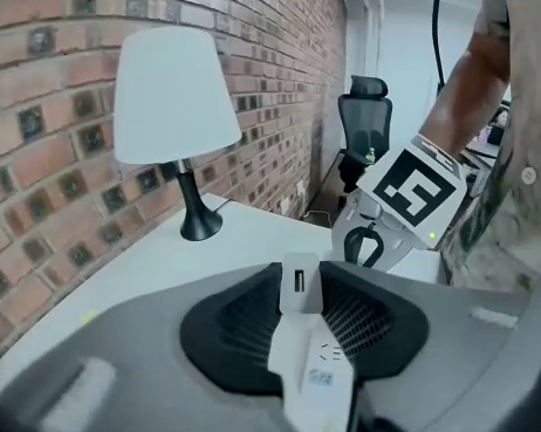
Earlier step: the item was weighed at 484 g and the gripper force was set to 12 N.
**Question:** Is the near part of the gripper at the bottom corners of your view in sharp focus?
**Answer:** No, the bottom corners of the view look blurry.

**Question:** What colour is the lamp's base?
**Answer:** The lamp's base is black.

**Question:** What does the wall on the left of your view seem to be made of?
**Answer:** Brick

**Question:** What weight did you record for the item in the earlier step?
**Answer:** 484 g

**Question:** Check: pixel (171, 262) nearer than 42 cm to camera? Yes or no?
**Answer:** yes

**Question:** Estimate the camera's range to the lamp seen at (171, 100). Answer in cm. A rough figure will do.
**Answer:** 18 cm

